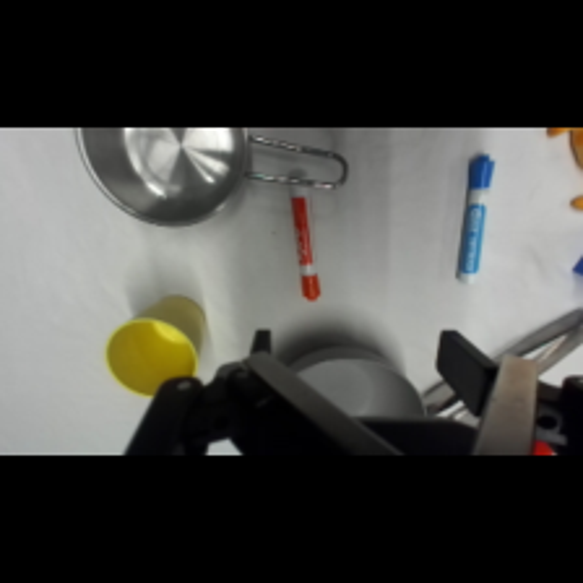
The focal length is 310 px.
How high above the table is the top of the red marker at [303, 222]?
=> About 19 millimetres
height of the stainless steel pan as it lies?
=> About 53 millimetres
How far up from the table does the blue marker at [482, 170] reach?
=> About 16 millimetres
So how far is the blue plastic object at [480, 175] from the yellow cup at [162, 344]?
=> About 365 millimetres
